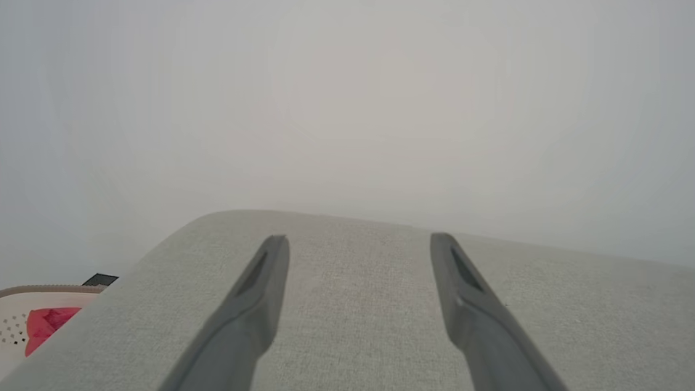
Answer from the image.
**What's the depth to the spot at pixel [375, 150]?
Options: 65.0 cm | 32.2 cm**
65.0 cm

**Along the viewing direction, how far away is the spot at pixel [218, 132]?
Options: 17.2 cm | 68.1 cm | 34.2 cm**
68.1 cm

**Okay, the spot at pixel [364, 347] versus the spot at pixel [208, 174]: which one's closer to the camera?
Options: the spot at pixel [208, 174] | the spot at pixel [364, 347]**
the spot at pixel [364, 347]

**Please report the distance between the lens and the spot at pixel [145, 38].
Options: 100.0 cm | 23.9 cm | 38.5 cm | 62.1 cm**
62.1 cm

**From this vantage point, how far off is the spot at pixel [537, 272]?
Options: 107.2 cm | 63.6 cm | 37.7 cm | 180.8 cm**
37.7 cm

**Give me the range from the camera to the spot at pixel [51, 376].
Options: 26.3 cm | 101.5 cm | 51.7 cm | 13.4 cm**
26.3 cm

